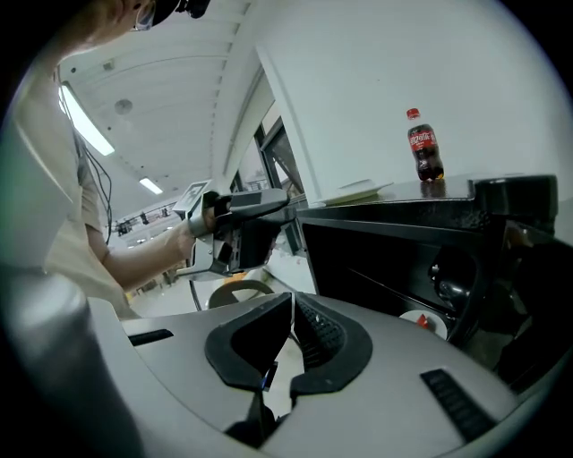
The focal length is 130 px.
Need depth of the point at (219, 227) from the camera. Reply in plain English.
About 6.9 in from the camera.

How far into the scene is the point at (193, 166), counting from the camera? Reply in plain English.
110.8 in, roughly.

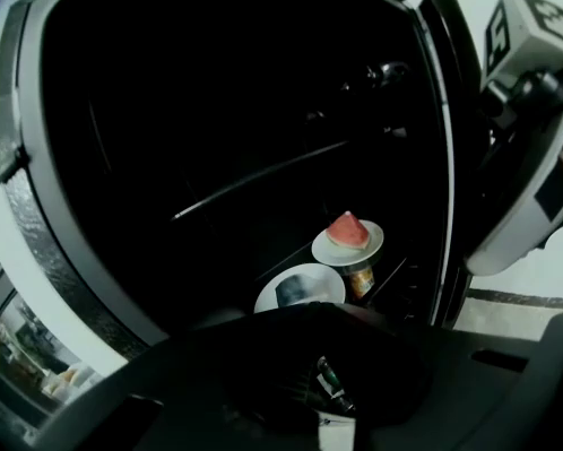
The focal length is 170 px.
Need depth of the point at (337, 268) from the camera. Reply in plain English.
About 11.3 in from the camera.

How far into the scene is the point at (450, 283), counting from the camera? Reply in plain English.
9.6 in, roughly.

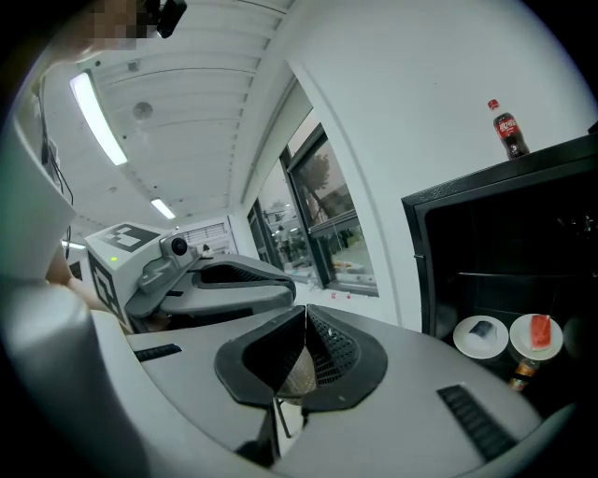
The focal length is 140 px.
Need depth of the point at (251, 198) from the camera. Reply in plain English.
About 110.7 in from the camera.

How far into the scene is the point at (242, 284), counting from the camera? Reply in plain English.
4.3 in, roughly.

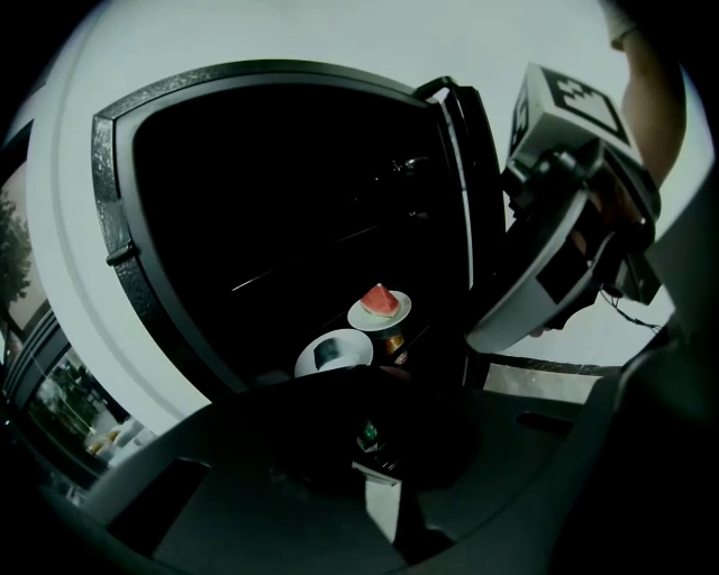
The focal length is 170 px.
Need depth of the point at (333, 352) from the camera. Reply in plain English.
About 11.2 in from the camera.

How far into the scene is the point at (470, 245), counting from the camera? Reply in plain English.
10.2 in, roughly.

